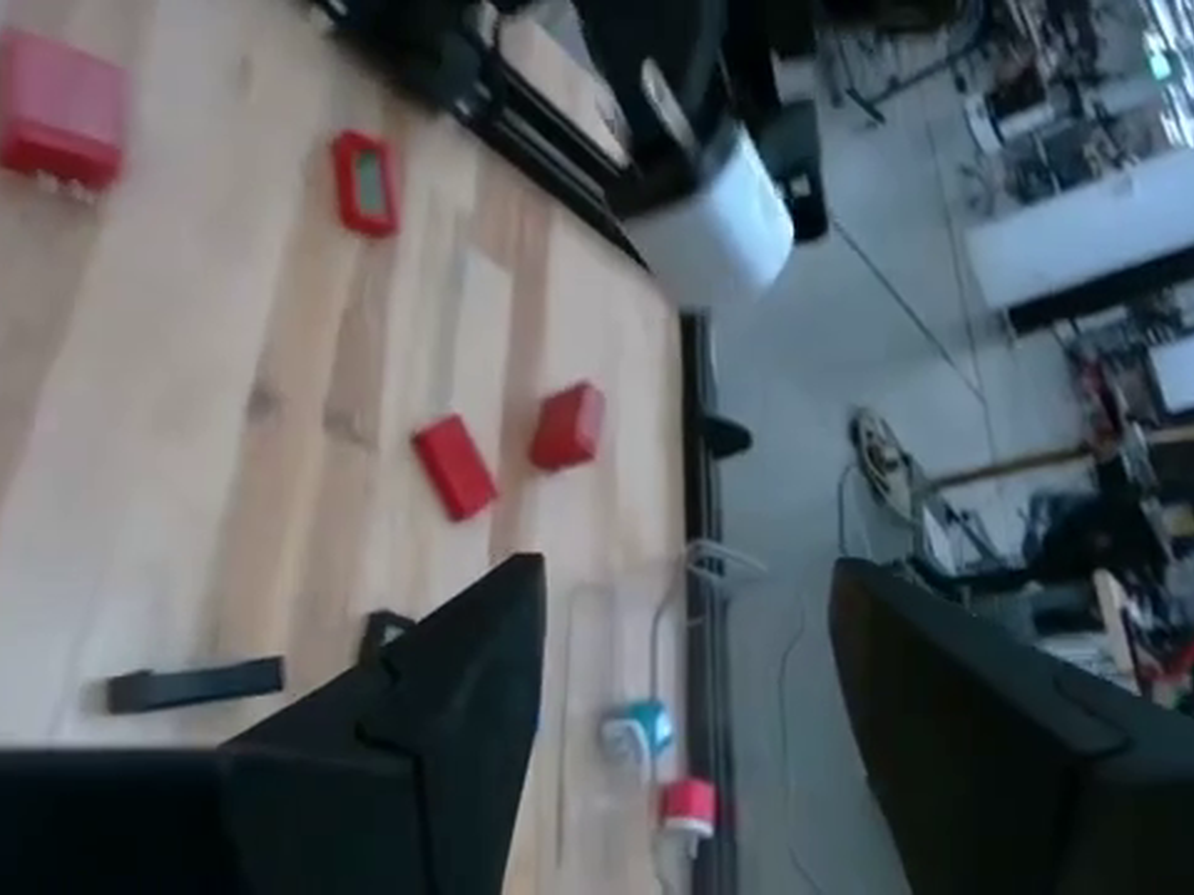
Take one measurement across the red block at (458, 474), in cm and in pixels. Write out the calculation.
True span ≈ 5.9 cm
Edges: (433, 427), (478, 510)
Apparent span = √((478 − 433)² + (510 − 427)²) = 94 px
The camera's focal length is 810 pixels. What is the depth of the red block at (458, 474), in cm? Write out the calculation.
Distance = focal length × true span ÷ apparent span = 810 × 5.9 ÷ 94 = 50.8 cm
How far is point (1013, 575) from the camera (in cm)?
335.5
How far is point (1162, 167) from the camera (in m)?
4.25
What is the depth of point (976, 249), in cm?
485.9
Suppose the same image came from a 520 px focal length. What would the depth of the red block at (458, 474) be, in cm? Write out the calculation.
Distance = focal length × true span ÷ apparent span = 520 × 5.9 ÷ 94 = 32.6 cm
